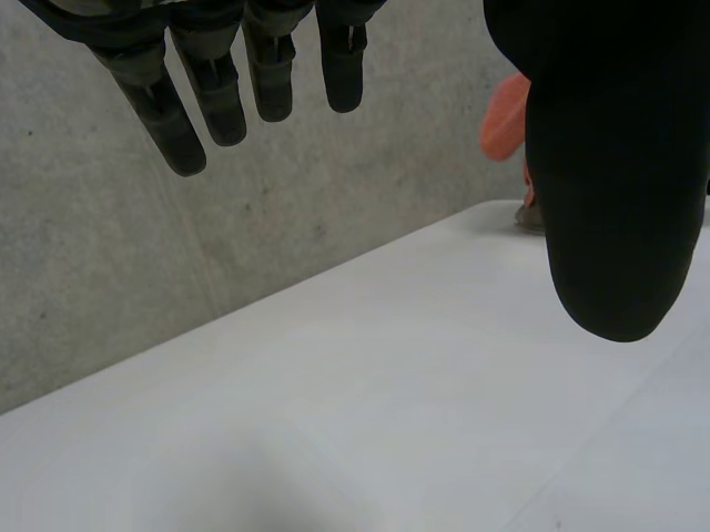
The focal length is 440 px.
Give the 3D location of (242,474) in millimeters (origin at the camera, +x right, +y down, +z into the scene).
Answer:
(-86, 155, 326)

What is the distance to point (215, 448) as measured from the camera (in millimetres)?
365

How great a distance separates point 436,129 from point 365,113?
0.584 ft

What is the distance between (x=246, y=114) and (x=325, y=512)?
1.904 ft

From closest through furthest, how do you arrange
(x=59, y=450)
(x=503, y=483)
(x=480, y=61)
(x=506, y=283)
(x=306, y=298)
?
(x=503, y=483) → (x=59, y=450) → (x=506, y=283) → (x=306, y=298) → (x=480, y=61)

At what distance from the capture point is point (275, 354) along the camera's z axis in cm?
50.9

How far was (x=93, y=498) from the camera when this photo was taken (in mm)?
342

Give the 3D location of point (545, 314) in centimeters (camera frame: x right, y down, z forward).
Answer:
(19.3, 4.5, 44.3)

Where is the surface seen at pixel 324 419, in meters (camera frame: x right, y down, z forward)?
(-0.027, 0.126, 0.366)

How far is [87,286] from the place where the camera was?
1.913 feet

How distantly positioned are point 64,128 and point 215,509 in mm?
505

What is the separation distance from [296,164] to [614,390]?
0.570 meters

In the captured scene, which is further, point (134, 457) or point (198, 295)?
point (198, 295)

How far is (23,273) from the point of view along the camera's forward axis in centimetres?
54.2

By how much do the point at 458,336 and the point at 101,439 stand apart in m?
0.369

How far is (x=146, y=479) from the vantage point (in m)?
0.348

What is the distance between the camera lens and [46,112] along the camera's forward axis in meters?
0.534

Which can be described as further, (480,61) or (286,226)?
(480,61)

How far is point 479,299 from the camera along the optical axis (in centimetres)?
51.0

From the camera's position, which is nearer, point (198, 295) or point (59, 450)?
point (59, 450)

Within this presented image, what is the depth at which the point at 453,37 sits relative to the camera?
34.79 inches

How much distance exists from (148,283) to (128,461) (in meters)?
0.307

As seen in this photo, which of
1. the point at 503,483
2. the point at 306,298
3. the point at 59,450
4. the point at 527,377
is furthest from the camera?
the point at 306,298
